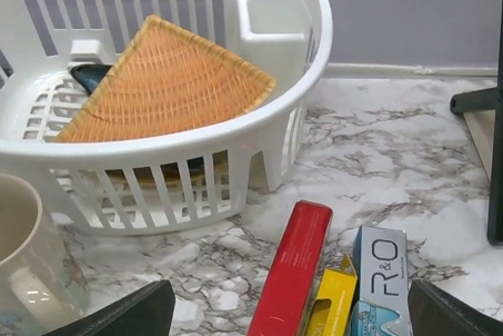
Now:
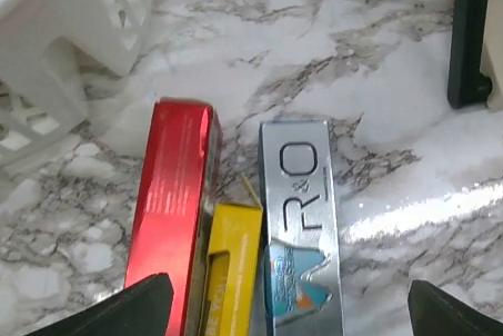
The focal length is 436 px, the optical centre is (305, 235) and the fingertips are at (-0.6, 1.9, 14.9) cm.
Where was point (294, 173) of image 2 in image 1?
[381, 258]
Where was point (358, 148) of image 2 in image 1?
[422, 260]
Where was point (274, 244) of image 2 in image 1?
[363, 301]
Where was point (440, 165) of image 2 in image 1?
[482, 280]
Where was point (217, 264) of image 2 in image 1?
[315, 316]
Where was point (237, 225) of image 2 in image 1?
[338, 284]
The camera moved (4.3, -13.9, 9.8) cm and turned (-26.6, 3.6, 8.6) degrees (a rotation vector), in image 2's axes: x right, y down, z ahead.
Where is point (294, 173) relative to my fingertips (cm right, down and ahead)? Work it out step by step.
Match in image 1: (381, 258)
Lens distortion: small
Without the rotation = (381, 258) rotated by (26.6, -3.6, -8.6) degrees = (345, 35)
Parallax in y = 35 - 173 = -138 px
Pixels from centre = 35 - 235 = -200 px
Depth = (focal length × move down - pixels from centre × move ahead) / parallax = (436 × (-13.9) - (-200) × 9.8) / (-138) = (-6060.4 - (-1960)) / (-138) = -4100.4 / (-138) = 29.7 cm
Right of the camera = (x - centre x) × depth / focal length = (294 - 305) × 29.7 / 436 = -0.7 cm
Down from the camera = (y - centre y) × depth / focal length = (173 - 235) × 29.7 / 436 = -4.2 cm
From the fingertips = (right, down, depth) - fingertips = (-0.7, -4.2, 29.7) - (-0.6, 1.9, 14.9) = (-0.1, -6.1, 14.8) cm
If I closed now, would that point be between the fingertips? no
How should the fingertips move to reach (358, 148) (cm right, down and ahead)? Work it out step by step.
Match in image 1: (422, 260)
Lens distortion: small
Without the rotation = (422, 260) rotated by (26.6, -3.6, -8.6) degrees = (389, 31)
Parallax in y = 31 - 148 = -117 px
Pixels from centre = 31 - 235 = -204 px
Depth = (focal length × move down - pixels from centre × move ahead) / parallax = (436 × (-13.9) - (-204) × 9.8) / (-117) = (-6060.4 - (-1999.2)) / (-117) = -4061.2 / (-117) = 34.7 cm
Right of the camera = (x - centre x) × depth / focal length = (358 - 305) × 34.7 / 436 = 4.2 cm
Down from the camera = (y - centre y) × depth / focal length = (148 - 235) × 34.7 / 436 = -6.9 cm
From the fingertips = (right, down, depth) - fingertips = (4.2, -6.9, 34.7) - (-0.6, 1.9, 14.9) = (4.8, -8.8, 19.8) cm
If I closed now, would that point be between the fingertips? no
